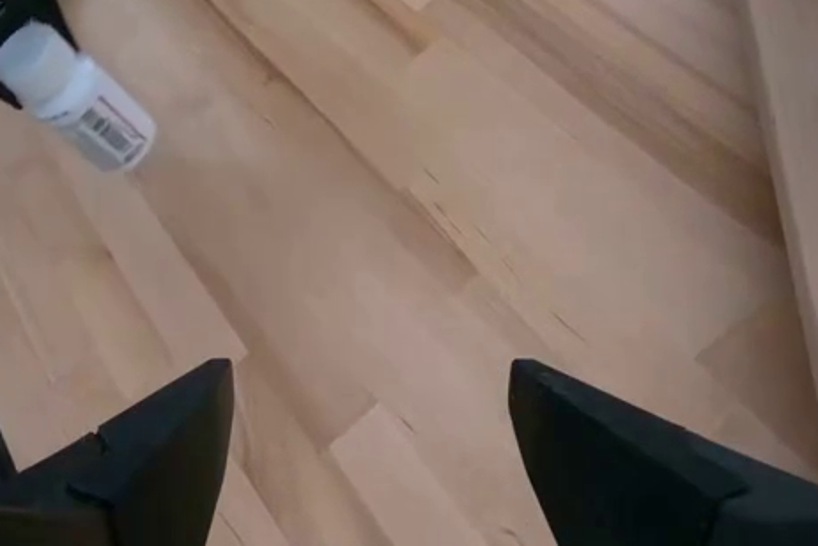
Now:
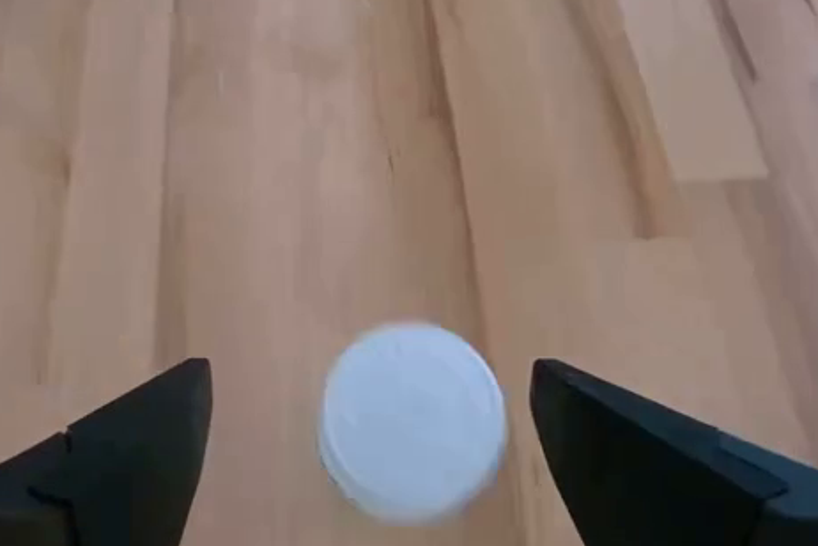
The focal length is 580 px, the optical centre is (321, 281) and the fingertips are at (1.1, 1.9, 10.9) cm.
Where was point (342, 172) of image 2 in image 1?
[246, 144]
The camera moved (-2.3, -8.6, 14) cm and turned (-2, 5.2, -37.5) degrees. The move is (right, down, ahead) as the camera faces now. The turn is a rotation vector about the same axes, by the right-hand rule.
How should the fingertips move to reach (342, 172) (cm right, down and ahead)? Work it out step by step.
Same point in image 1: (246, 144)
Lens distortion: small
Without the rotation = (246, 144) rotated by (2, -5.2, 37.5) degrees = (302, 88)
Parallax in y = 88 - 172 = -84 px
Pixels from centre = 88 - 281 = -193 px
Depth = (focal length × move down - pixels from centre × move ahead) / parallax = (580 × (-8.6) - (-193) × 14) / (-84) = (-4988 - (-2702)) / (-84) = -2286 / (-84) = 27.2 cm
Right of the camera = (x - centre x) × depth / focal length = (342 - 321) × 27.2 / 580 = 1.0 cm
Down from the camera = (y - centre y) × depth / focal length = (172 - 281) × 27.2 / 580 = -5.1 cm
From the fingertips = (right, down, depth) - fingertips = (1.0, -5.1, 27.2) - (1.1, 1.9, 10.9) = (-0.1, -7.0, 16.3) cm
If I closed now, would that point be between the fingertips? no
